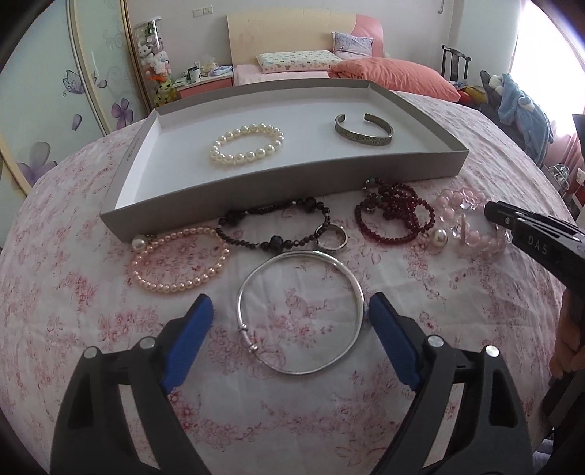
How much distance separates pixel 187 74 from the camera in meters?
1.435

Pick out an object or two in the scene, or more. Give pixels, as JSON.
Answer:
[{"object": "silver bangle", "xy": [300, 313]}, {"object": "white pearl bracelet", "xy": [246, 144]}, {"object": "metal cuff", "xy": [364, 130]}]

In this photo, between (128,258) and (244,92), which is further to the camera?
(244,92)

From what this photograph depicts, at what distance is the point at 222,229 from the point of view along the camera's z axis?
0.493ft

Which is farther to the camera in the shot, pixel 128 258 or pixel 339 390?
pixel 128 258

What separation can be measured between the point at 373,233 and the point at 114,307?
18.6 cm

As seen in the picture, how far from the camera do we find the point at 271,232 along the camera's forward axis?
148 mm

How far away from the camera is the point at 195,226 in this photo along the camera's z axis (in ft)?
0.500

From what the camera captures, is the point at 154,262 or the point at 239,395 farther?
the point at 154,262

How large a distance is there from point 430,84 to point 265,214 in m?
1.359

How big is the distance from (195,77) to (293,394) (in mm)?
2058

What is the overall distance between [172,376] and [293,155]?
0.190 metres

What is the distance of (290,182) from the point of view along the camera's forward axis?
14.5 centimetres

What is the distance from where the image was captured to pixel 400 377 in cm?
6.8

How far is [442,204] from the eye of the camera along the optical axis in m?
0.163

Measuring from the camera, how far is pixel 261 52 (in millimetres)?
1474

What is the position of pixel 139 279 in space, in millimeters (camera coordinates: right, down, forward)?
(-103, 28, 125)

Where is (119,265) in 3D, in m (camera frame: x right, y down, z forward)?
(-0.131, 0.020, 0.133)
